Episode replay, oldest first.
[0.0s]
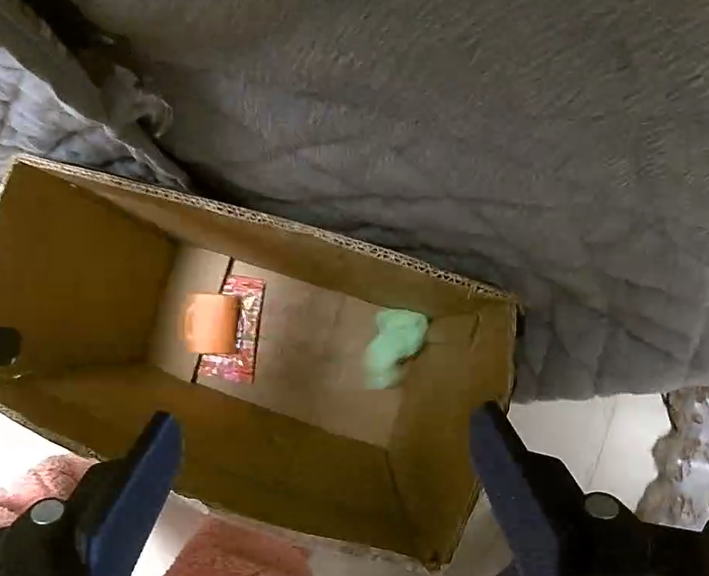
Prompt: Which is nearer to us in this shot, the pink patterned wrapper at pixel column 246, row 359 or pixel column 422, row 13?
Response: Pixel column 422, row 13

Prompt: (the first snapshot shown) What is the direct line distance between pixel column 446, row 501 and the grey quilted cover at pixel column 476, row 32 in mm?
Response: 296 millimeters

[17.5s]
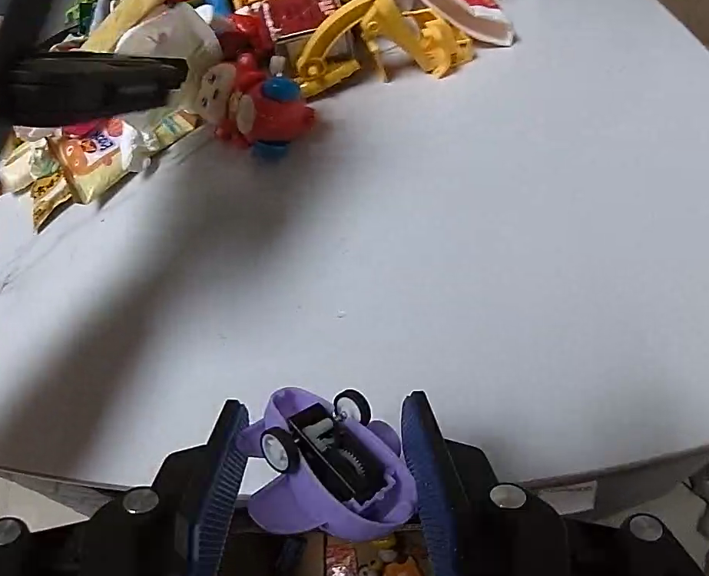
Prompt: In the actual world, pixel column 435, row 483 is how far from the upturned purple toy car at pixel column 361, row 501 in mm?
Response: 20 millimeters

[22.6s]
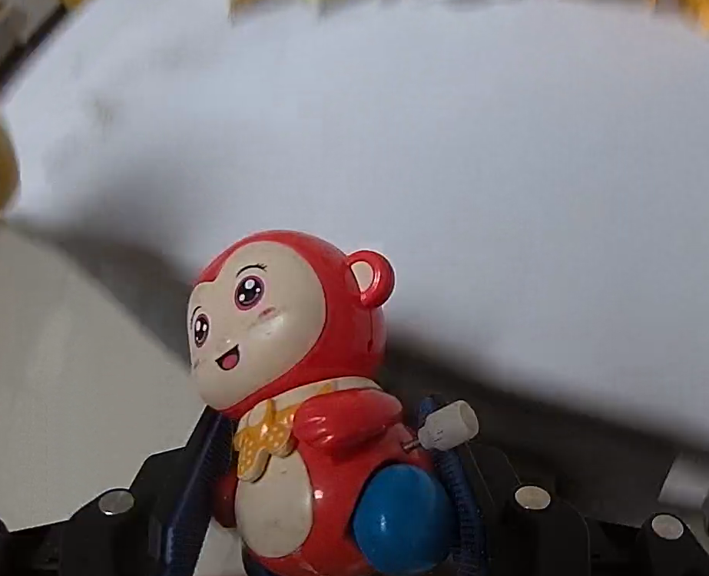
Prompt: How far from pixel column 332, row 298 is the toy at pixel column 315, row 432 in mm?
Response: 26 millimeters

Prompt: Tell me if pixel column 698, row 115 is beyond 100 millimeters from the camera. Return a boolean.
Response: True

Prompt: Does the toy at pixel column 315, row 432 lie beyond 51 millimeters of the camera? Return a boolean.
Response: True

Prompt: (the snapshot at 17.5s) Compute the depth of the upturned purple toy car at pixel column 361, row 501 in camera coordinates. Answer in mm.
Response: 96 millimeters

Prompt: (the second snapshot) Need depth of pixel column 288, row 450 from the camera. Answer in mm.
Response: 100 millimeters

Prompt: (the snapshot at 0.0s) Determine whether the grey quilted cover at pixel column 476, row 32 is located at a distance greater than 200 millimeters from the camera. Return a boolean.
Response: False

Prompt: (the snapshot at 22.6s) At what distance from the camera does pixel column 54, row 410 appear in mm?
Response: 1036 millimeters

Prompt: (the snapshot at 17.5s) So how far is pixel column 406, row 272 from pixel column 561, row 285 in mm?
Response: 72 millimeters

